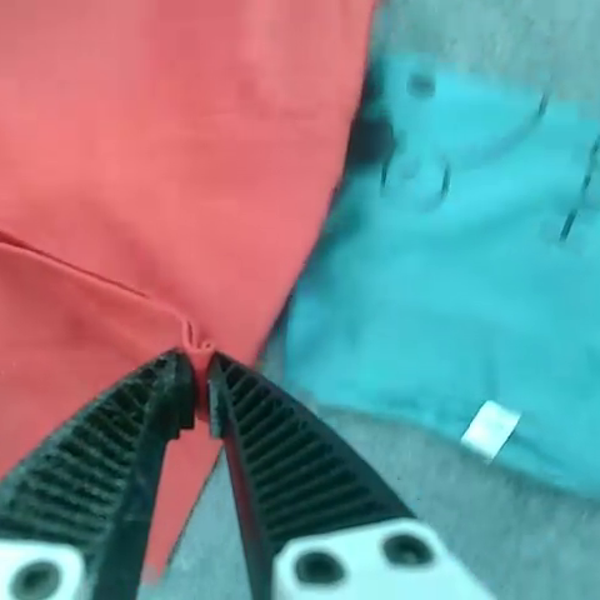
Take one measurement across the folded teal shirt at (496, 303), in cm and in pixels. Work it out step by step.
Actual span ~ 13.9 cm
Edges: (449, 437), (569, 101)
Span in pixels = sqrt((569 - 449)**2 + (437 - 101)**2) = 357 px
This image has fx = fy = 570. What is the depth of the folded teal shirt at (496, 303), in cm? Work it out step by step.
Distance from the camera = focal length * actual span / span in pixels = 570 * 13.9 / 357 = 22.2 cm
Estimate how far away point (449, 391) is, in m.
0.216
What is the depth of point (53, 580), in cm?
7.2
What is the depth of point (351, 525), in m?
0.083
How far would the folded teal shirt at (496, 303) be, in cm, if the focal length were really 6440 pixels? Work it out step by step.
Distance from the camera = focal length * actual span / span in pixels = 6440 * 13.9 / 357 = 250.7 cm
